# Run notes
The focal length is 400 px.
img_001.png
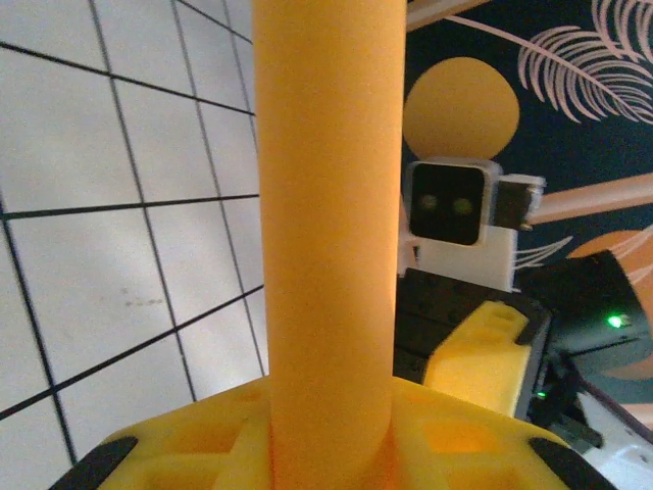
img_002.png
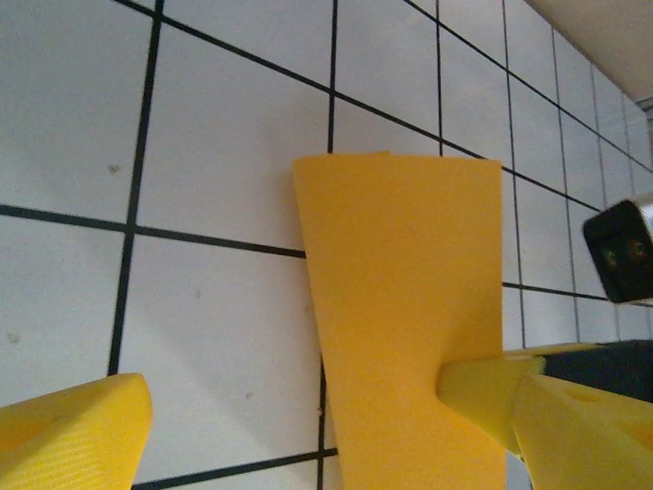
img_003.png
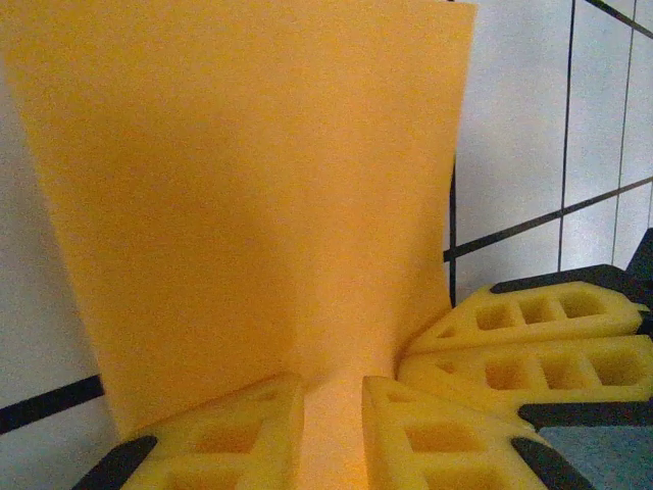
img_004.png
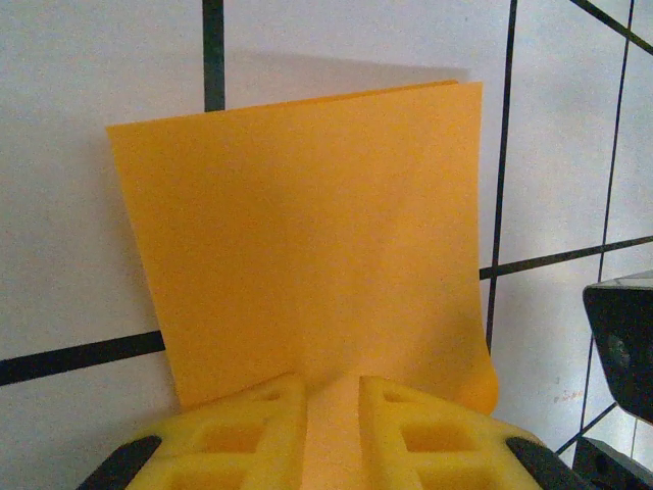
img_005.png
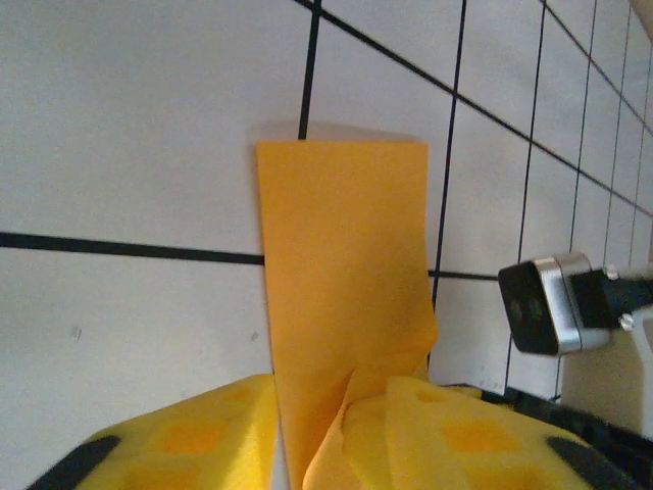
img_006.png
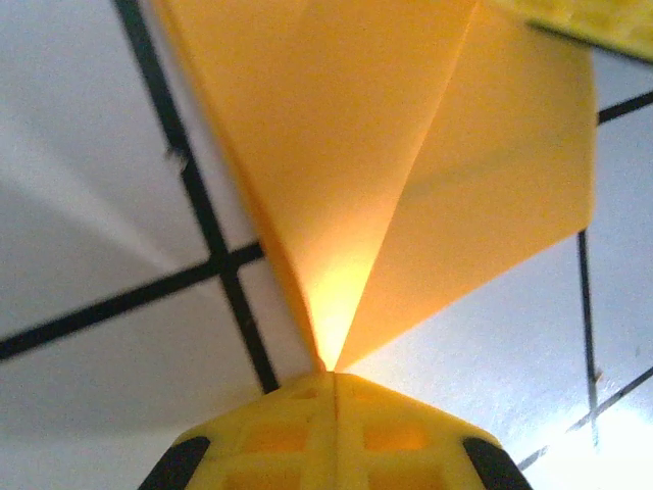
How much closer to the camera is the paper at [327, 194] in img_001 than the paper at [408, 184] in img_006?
3.7 cm.
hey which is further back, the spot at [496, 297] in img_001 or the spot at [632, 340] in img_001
The spot at [632, 340] in img_001.
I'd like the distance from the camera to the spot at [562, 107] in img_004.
15.6 cm.
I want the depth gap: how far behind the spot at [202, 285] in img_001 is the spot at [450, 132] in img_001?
30.4 cm.
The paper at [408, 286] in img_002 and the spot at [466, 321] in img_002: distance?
3.0 cm.
